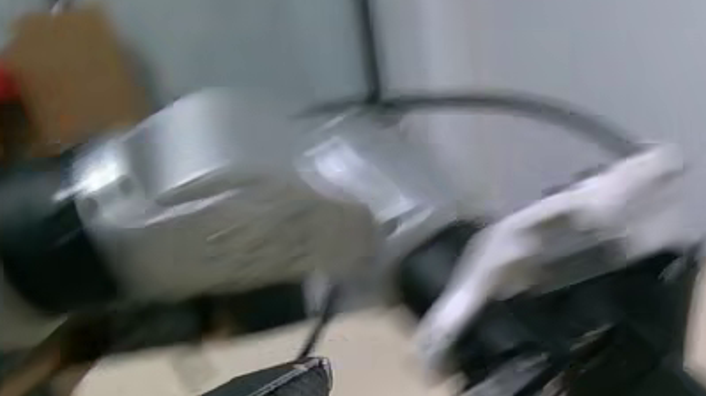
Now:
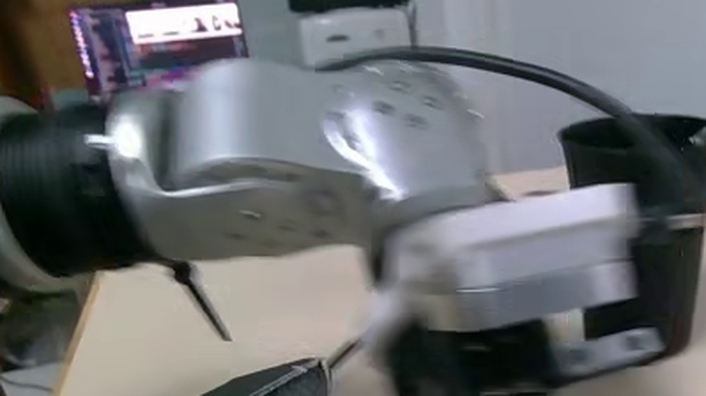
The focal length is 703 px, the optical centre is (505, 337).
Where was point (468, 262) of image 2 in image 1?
moved
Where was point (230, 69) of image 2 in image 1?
moved
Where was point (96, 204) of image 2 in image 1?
moved
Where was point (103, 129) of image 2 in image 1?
moved
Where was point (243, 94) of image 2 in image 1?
moved
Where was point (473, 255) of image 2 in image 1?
moved
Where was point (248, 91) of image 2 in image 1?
moved
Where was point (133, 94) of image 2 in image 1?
moved
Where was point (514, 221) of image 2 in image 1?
moved
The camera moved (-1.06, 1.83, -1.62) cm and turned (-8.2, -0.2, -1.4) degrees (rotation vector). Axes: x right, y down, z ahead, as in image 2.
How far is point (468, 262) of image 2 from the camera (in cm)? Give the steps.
Match in image 1: it moved, so can't triangulate
Depth by eye ≈ 17.7 cm
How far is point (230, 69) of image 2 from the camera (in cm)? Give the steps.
Match in image 1: it moved, so can't triangulate
Depth by eye ≈ 22.0 cm
